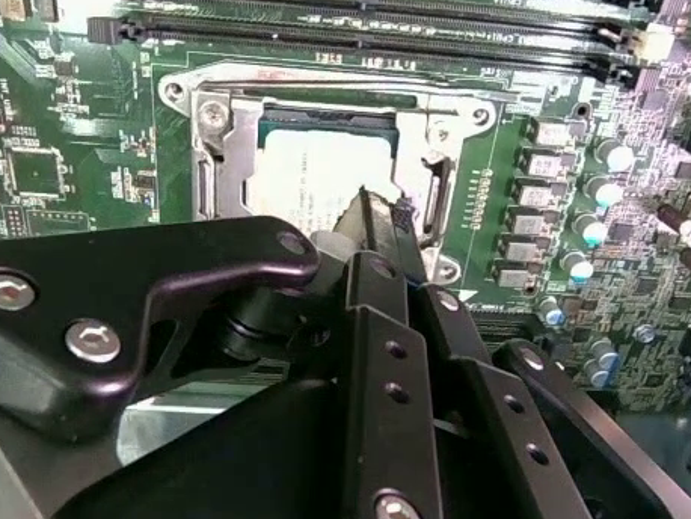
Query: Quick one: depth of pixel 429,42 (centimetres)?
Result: 17.5 cm.
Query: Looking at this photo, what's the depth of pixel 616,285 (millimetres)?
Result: 221 mm.
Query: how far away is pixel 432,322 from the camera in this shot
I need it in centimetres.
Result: 11.6 cm.
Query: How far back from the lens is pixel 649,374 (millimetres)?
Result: 243 mm.
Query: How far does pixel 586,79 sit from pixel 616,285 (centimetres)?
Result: 7.9 cm.
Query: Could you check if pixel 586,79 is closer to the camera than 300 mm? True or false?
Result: True.
